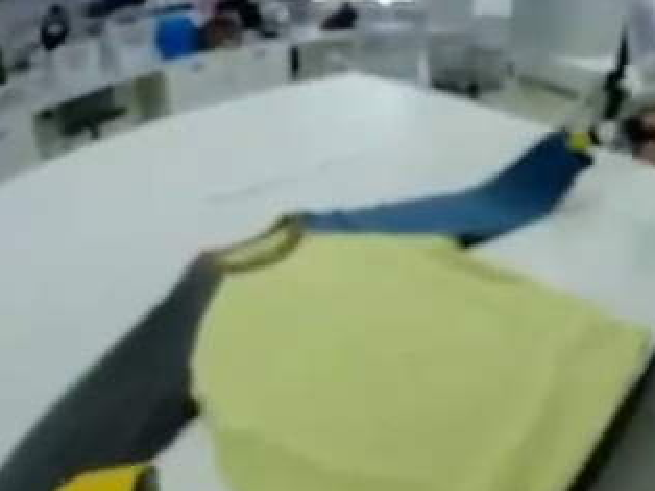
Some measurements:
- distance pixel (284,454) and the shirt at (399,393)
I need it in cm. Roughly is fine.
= 10
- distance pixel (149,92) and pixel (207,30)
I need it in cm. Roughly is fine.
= 57
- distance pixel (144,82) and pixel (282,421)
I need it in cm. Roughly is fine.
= 281
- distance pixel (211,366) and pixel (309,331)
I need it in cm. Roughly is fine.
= 10
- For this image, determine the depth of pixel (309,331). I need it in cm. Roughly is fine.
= 41
